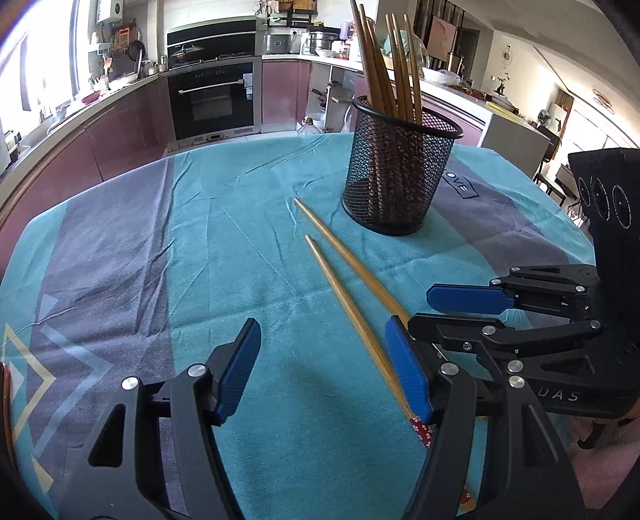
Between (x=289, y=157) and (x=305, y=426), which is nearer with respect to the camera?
(x=305, y=426)

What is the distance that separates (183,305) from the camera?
5.25 inches

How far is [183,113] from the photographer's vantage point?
1.609 metres

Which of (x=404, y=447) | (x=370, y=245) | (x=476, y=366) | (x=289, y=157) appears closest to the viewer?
(x=404, y=447)

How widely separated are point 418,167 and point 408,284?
81 mm

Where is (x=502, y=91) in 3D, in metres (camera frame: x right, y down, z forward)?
(3.239, -2.988, 2.720)

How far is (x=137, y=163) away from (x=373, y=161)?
152.2cm

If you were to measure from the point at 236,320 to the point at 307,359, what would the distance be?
46mm

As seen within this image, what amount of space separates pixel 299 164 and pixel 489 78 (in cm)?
479.8

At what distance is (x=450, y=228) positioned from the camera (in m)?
0.209

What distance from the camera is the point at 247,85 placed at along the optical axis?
1.662 m

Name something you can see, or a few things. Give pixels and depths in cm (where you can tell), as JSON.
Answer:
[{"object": "oven", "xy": [213, 100], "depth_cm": 164.7}, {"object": "black mesh holder", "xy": [400, 168]}, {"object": "chair", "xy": [552, 147]}]

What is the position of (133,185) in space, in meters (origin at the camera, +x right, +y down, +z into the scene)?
(-0.212, -0.081, 0.206)

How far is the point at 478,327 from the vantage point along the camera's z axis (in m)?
0.097

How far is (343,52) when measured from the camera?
1.287 m

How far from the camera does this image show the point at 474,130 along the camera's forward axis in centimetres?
55.5

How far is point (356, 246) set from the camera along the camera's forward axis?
181mm

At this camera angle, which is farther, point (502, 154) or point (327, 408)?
point (502, 154)
